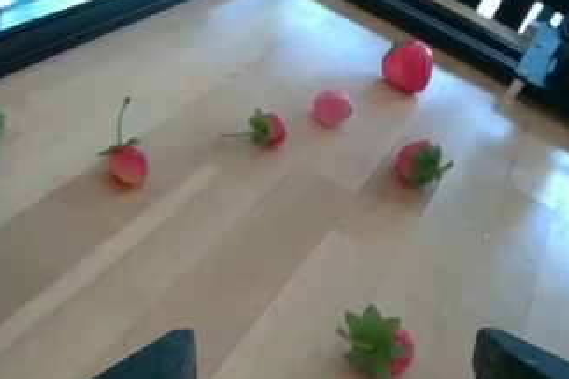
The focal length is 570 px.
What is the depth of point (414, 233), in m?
0.407
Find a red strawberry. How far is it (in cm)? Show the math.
Position in the image: (423, 170)
Edges: (397, 172), (443, 153)
Size in pixels = sqrt((443 - 397)^2 + (172 - 153)^2) = 50 px
True size: about 3.6 cm
Depth = focal length * true size / size in pixels = 570 * 3.6 / 50 = 41.0 cm
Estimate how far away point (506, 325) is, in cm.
37.0
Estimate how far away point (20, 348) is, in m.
0.262
